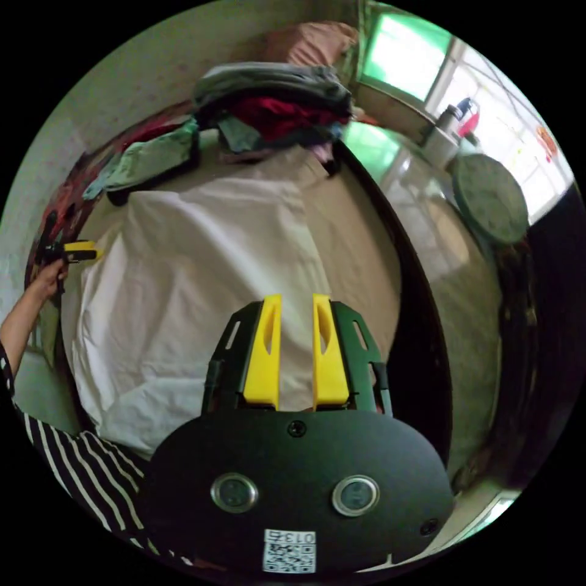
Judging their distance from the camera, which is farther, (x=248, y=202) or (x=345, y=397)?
(x=248, y=202)

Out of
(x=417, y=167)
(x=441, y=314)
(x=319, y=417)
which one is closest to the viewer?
(x=319, y=417)

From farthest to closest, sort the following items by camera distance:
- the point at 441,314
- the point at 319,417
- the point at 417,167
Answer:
the point at 417,167
the point at 441,314
the point at 319,417

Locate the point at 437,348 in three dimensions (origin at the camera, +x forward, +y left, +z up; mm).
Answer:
(246, -262, -89)

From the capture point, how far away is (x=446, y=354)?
0.739 ft

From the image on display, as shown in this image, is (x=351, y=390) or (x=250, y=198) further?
(x=250, y=198)

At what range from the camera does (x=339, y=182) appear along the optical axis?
1.180 feet

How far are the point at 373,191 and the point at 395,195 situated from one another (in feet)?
0.17

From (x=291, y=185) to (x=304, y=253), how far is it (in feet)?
0.59

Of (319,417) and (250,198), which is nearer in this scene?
(319,417)

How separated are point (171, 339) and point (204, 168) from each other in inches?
17.12

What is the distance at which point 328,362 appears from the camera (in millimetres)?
73

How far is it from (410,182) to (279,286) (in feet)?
1.49

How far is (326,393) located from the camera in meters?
0.06

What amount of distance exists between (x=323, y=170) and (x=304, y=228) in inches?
6.77

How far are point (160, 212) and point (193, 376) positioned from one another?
0.32 m

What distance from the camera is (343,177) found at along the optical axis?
367mm

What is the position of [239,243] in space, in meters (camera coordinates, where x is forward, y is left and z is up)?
(0.288, 0.098, 0.098)

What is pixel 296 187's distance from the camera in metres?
0.34

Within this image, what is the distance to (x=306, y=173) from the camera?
0.33 m

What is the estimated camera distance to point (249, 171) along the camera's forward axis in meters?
0.35

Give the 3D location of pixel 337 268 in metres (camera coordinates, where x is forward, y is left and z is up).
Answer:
(0.296, -0.074, 0.055)

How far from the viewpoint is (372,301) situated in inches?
11.37
